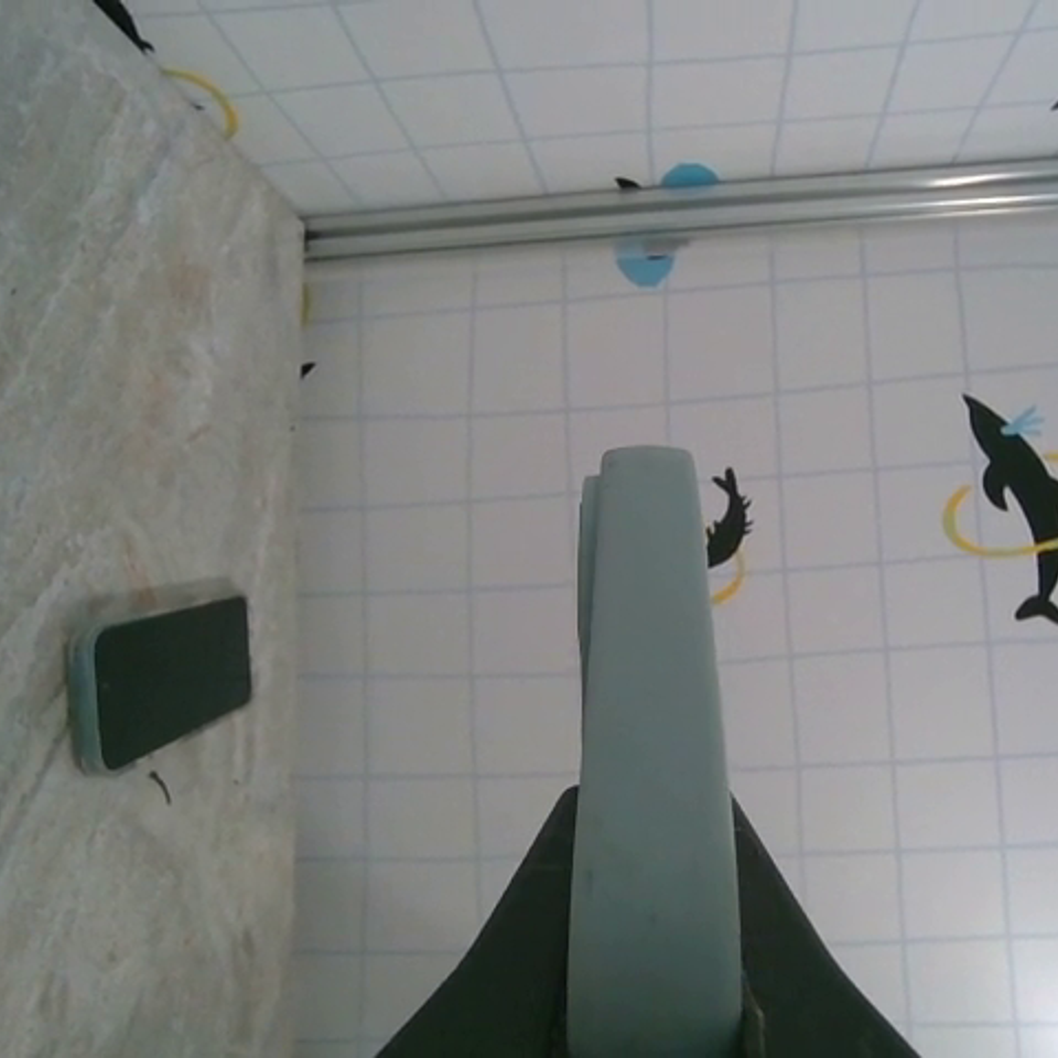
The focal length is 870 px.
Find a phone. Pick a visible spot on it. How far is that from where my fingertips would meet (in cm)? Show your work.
Where the fingertips would meet: at (644, 830), depth ~ 9.6 cm
Phone: at (153, 677), depth ~ 44.4 cm
Forward = object depth - fingertip depth = 44.4 - 9.6 = 34.8 cm
Right of the fingertips ~ -25.0 cm
Down from the fingertips ~ 4.2 cm
Distance = sqrt(forward**2 + right**2 + down**2) = sqrt(34.8**2 + (-25.0)**2 + 4.2**2) = 43.1 cm
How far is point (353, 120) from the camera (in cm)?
59.0
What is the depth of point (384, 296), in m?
0.731
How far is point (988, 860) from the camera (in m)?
0.647
